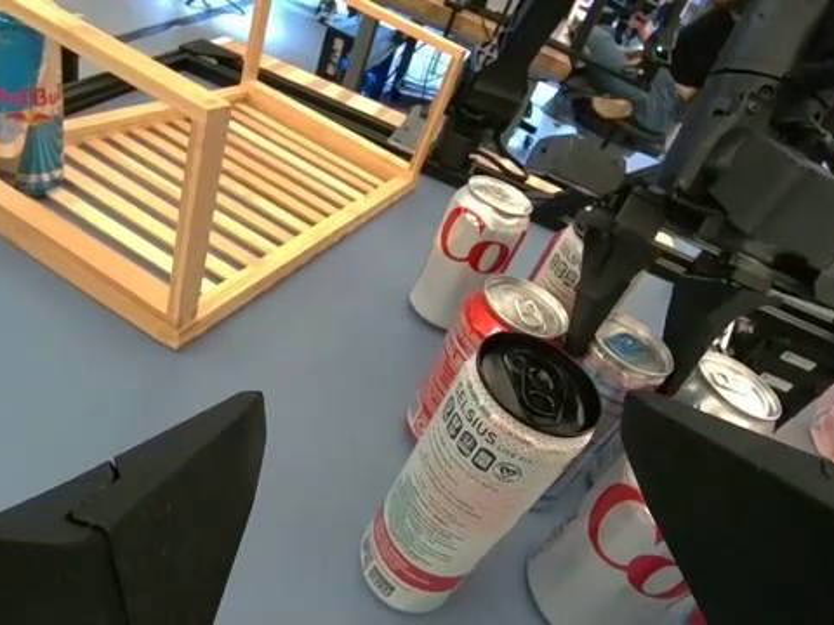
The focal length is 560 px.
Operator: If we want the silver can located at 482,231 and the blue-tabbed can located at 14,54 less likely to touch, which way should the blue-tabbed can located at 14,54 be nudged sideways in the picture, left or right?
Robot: left
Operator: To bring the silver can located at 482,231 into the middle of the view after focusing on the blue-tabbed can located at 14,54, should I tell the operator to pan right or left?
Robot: right
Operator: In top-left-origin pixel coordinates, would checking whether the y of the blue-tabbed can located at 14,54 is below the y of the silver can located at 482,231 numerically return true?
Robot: yes
